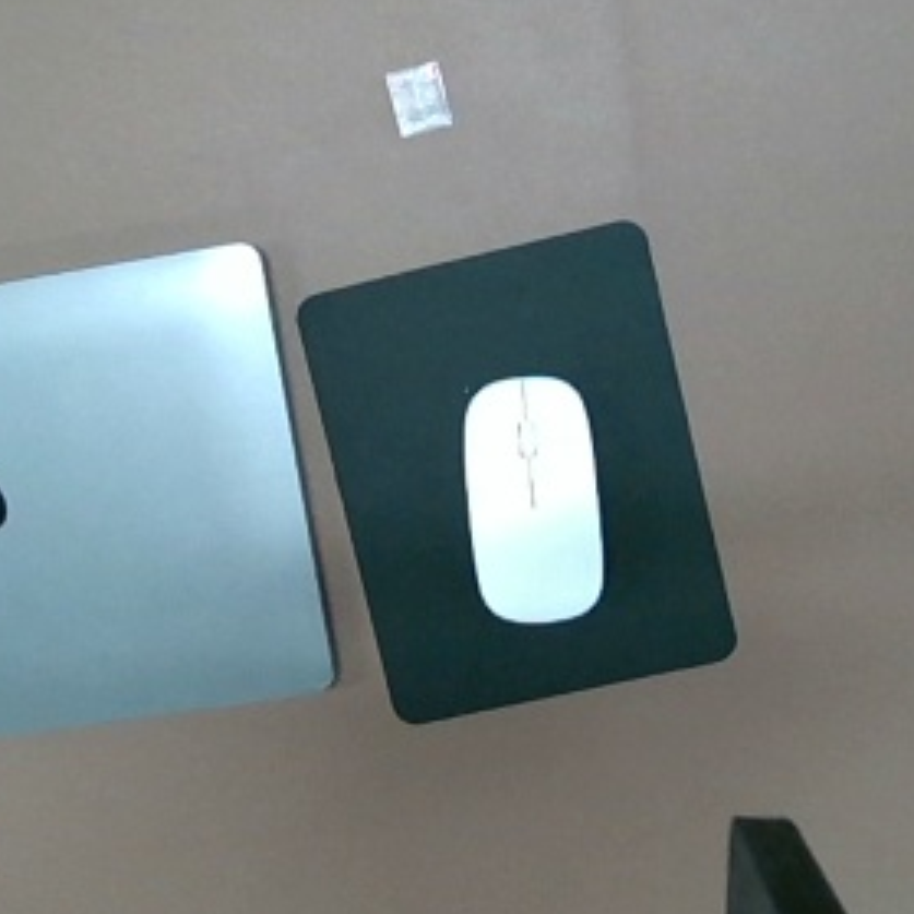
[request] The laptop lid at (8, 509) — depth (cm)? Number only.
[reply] 59.2
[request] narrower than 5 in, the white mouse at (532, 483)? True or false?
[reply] true
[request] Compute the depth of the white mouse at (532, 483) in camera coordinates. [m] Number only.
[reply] 0.570
